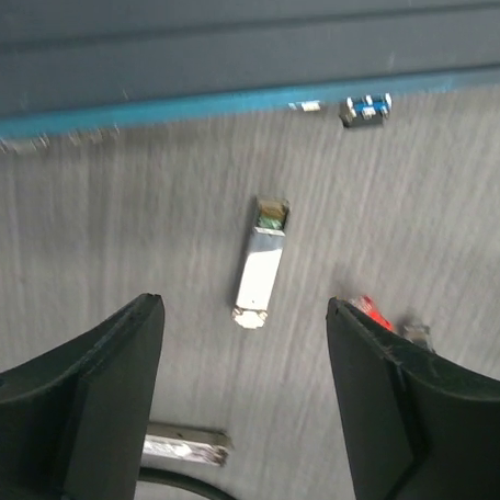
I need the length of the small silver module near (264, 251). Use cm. About 5.8 cm
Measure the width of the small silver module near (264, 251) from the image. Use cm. About 1.3 cm
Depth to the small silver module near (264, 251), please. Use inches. About 7.0 in
